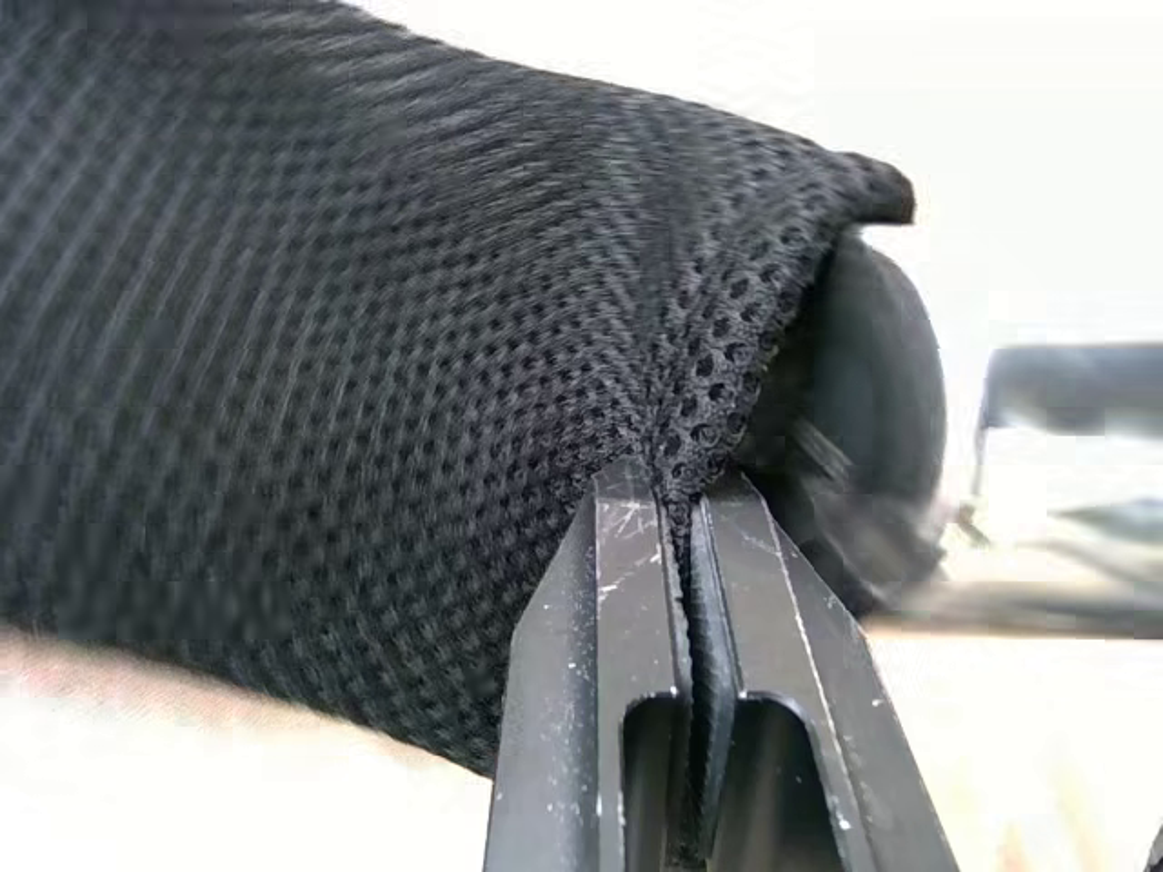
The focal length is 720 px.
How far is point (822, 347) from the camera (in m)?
0.082
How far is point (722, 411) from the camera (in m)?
0.076
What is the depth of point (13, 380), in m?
0.093
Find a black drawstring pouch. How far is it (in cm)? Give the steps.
Pixel: (366, 347)
Edge pixels: (279, 697), (472, 53)
Span in the image = √((472 - 279)² + (697 - 53)²) = 672 px
Physical span ≈ 10.0 cm
Depth = focal length × physical span / span in the image = 720 × 10.0 / 672 = 10.7 cm
